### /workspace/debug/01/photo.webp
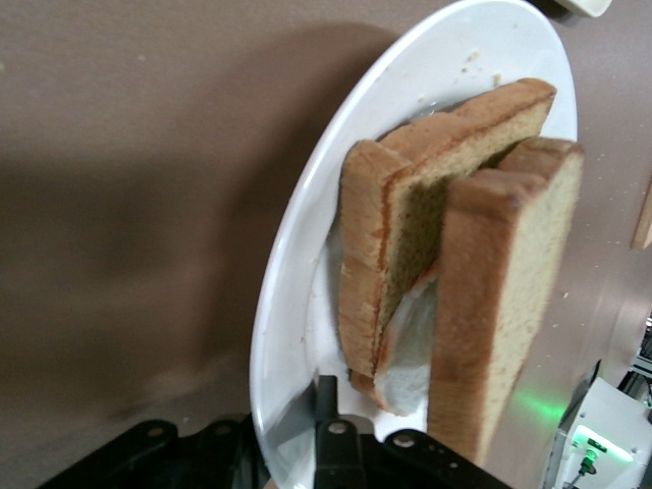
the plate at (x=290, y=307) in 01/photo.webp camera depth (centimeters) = 11.8
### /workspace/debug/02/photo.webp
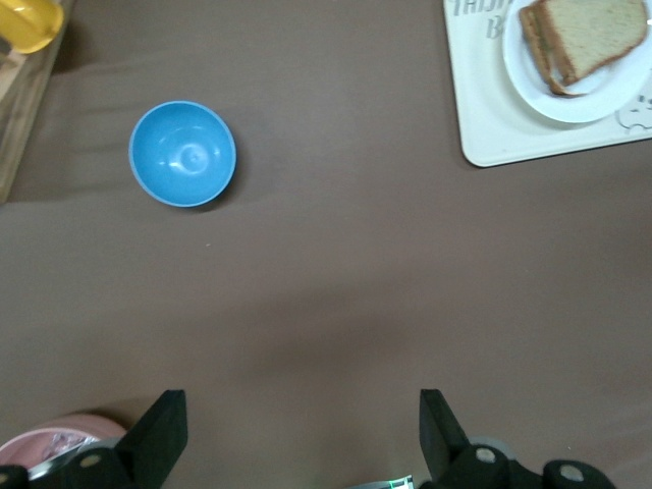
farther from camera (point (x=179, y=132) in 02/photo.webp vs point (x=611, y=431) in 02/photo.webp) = point (x=611, y=431) in 02/photo.webp
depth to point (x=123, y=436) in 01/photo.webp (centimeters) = 10.6
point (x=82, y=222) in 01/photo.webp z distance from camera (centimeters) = 9.7
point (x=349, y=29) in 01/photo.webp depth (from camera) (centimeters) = 13.5
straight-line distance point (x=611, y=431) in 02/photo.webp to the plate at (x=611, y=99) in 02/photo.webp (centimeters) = 54.2
